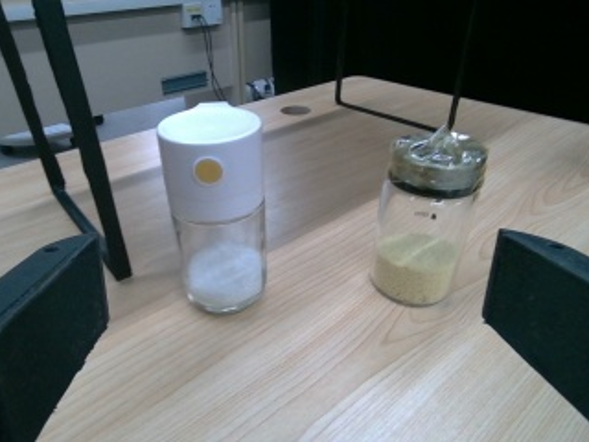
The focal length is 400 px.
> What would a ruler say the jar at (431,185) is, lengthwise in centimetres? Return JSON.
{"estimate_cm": 12.7}
